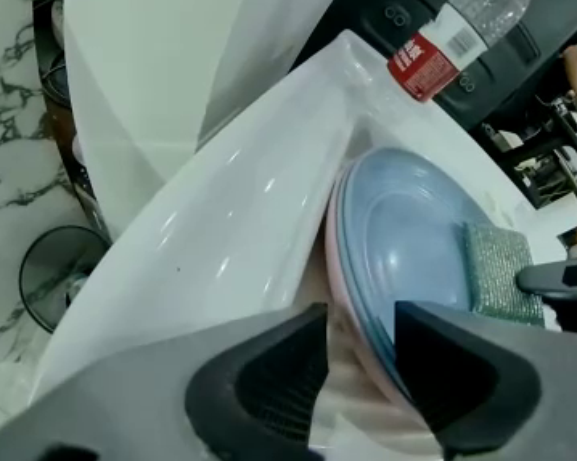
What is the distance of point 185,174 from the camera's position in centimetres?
9.7

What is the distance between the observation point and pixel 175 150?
0.239 m

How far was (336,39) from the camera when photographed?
22.9cm

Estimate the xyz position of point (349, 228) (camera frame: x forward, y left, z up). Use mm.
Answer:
(131, -33, 0)

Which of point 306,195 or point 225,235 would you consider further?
point 306,195

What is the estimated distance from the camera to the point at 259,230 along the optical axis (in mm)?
112

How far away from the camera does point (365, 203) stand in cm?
16.4

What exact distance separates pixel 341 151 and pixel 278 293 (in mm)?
113

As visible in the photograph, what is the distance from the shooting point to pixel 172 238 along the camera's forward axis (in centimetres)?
8.9

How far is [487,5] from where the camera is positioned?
0.103m

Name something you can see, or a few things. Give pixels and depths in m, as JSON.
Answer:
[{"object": "scrubber", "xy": [497, 270], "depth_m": 0.183}]

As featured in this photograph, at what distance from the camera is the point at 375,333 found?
0.115 meters

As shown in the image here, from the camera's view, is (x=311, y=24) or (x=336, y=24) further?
(x=336, y=24)

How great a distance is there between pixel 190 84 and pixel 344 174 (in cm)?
13.9

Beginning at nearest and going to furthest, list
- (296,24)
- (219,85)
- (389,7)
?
(219,85) → (296,24) → (389,7)

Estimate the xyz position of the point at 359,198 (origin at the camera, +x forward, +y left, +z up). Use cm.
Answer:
(15.9, -4.7, 2.1)

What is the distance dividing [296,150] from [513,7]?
0.232 meters

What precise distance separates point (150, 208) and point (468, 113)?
68.0 cm
